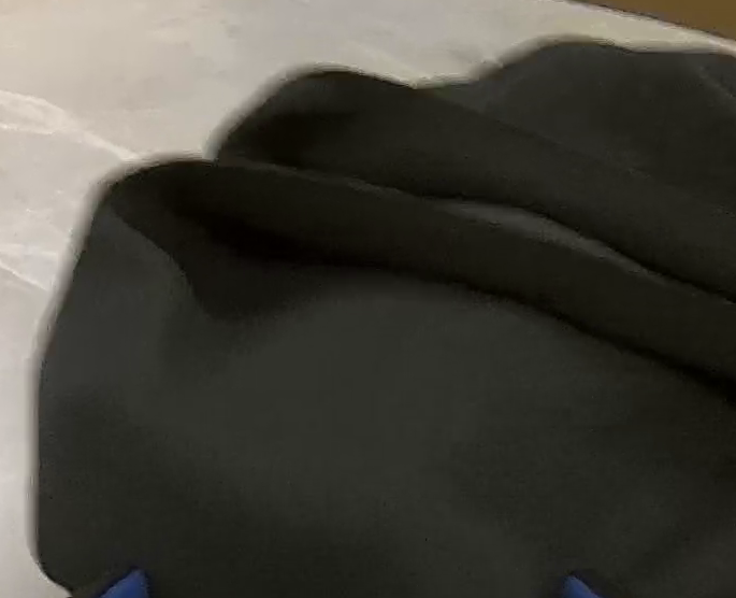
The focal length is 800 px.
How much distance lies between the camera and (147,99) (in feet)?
1.16

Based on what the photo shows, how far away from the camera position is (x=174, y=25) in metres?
0.43

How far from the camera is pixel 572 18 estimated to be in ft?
1.62

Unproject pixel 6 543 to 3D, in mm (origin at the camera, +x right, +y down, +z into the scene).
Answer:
(-86, 56, 171)

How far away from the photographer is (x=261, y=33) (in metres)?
0.42

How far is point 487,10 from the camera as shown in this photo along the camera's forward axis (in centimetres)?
48.5

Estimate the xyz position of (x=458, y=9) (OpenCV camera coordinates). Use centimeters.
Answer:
(5.6, -18.2, 48.0)

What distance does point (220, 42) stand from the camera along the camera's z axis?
0.41 meters

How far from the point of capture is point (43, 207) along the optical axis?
27.9cm

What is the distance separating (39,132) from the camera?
1.059ft

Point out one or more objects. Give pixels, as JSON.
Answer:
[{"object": "black garment", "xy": [510, 422]}]
